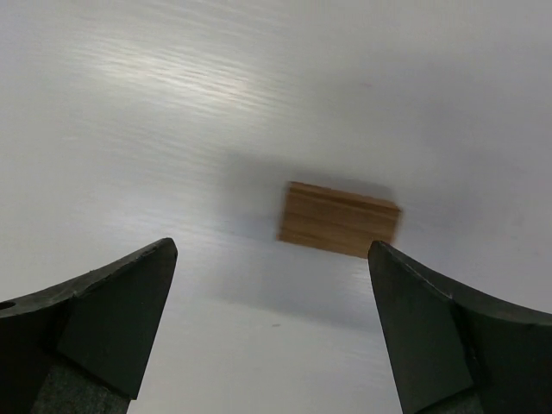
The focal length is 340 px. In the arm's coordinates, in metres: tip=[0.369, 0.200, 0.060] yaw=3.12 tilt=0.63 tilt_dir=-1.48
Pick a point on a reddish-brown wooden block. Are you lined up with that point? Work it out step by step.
Reddish-brown wooden block: at (340, 222)
Spot straight below the gripper: (276, 228)
Offset right in the picture ≈ 0.033 m
Offset up in the picture ≈ 0.004 m
Picture right, in the arm's axes = (cos(yaw), sin(yaw)) = (cos(3.12), sin(3.12)) = (-1.000, 0.022)
Picture up, in the arm's axes = (-sin(yaw), cos(yaw)) = (-0.022, -1.000)
Move = offset right × picture right + offset up × picture up = 0.033 × (-1.000, 0.022) + 0.004 × (-0.022, -1.000) = (-0.033, -0.003) m
Target = tip + move = (0.369, 0.200) + (-0.033, -0.003) = (0.336, 0.197) m
Distance to move = √((-0.033)² + (-0.003)²) = 0.033 m
Lined up (within 0.02 m)? 0.033 ≥ 0.02, so no
